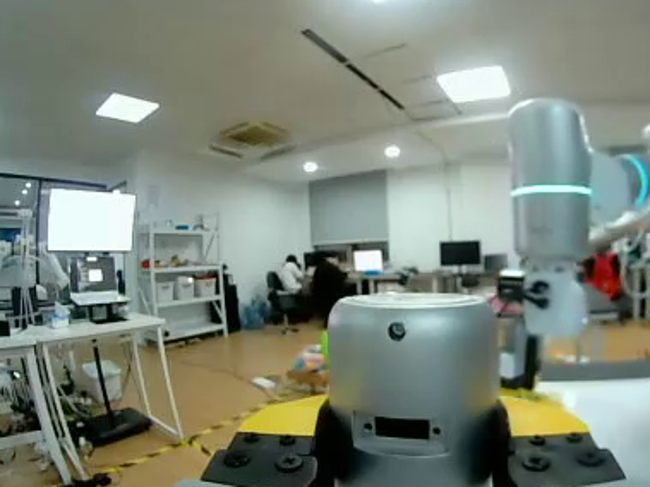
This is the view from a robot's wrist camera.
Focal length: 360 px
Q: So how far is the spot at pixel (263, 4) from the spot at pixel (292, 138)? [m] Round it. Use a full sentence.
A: The actual distance between the spot at pixel (263, 4) and the spot at pixel (292, 138) is close to 2.6 meters.
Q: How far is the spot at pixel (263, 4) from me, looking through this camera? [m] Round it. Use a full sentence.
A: The spot at pixel (263, 4) is at a depth of 2.0 meters.
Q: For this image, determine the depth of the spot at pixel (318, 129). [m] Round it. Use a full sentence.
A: From the lens, the spot at pixel (318, 129) is about 4.3 meters away.
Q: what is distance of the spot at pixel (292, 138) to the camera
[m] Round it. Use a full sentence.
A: The spot at pixel (292, 138) appears at a camera distance of 4.6 meters.
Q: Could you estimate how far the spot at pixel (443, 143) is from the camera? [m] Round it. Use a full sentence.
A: The spot at pixel (443, 143) lies at roughly 4.5 meters from the camera.
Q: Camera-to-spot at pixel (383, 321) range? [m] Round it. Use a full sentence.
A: In camera coordinates, the spot at pixel (383, 321) has a depth of 0.1 meters.
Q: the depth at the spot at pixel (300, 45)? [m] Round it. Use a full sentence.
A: From where the picture was taken, the spot at pixel (300, 45) is about 2.5 meters away.
